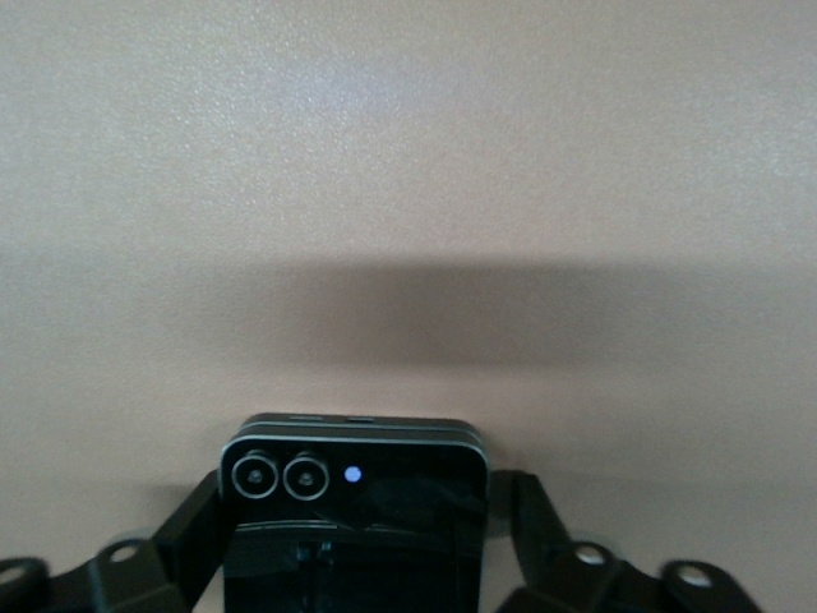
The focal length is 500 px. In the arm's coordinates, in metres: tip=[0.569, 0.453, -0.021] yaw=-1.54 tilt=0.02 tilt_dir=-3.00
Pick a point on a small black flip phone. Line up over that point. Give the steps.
Small black flip phone: pixel (383, 543)
Spot straight below the gripper: (379, 488)
Offset right in the picture ≈ 0.003 m
Offset up in the picture ≈ -0.001 m
Picture right, in the arm's axes = (cos(yaw), sin(yaw)) = (cos(-1.54), sin(-1.54)) = (0.031, -1.000)
Picture up, in the arm's axes = (-sin(yaw), cos(yaw)) = (1.000, 0.031)
Move = offset right × picture right + offset up × picture up = 0.003 × (0.031, -1.000) + (-0.001) × (1.000, 0.031) = (-0.001, -0.003) m
New position = tip + move = (0.569, 0.453) + (-0.001, -0.003) = (0.568, 0.450) m
Distance to move = √((-0.001)² + (-0.003)²) = 0.003 m
Already lined up (within 0.02 m)? 0.003 < 0.02, so yes
